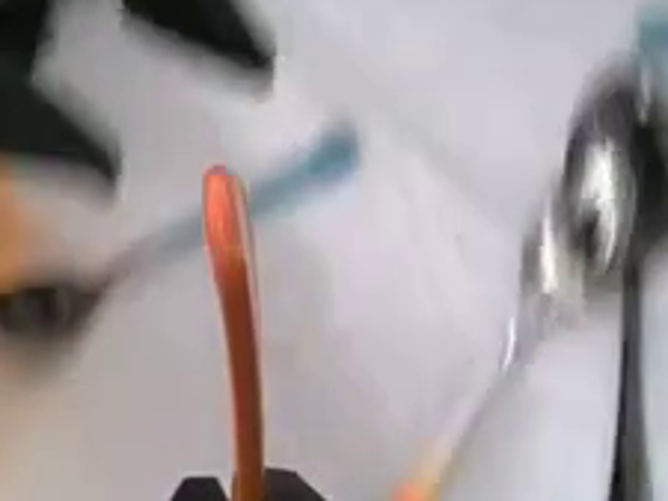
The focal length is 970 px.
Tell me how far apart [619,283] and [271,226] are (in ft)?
0.495

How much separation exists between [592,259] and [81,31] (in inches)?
14.60

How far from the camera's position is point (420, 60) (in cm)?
47.3

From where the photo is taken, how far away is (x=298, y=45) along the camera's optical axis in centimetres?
51.2

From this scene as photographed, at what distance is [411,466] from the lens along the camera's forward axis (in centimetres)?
35.2

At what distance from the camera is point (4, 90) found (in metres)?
0.217

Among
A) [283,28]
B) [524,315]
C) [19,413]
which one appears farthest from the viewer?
[283,28]

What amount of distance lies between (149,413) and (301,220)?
10.9 centimetres

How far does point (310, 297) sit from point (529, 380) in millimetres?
99

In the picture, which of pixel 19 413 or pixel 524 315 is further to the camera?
pixel 19 413

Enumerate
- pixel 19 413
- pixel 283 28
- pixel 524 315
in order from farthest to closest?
pixel 283 28 → pixel 19 413 → pixel 524 315

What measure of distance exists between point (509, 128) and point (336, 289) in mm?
97

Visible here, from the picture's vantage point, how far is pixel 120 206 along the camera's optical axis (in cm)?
48.9

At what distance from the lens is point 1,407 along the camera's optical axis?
0.437 m

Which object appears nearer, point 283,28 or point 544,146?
point 544,146

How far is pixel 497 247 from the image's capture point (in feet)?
1.305

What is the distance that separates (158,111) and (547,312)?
247mm

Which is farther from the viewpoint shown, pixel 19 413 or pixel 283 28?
pixel 283 28

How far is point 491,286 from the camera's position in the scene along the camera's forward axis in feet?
1.271

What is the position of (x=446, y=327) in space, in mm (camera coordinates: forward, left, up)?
(383, -41, -30)

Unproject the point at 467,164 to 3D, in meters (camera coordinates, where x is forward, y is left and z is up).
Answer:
(0.427, -0.052, 0.035)

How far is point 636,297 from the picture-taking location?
36.2 cm

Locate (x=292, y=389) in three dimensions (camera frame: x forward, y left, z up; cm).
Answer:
(38.8, 1.7, -5.6)
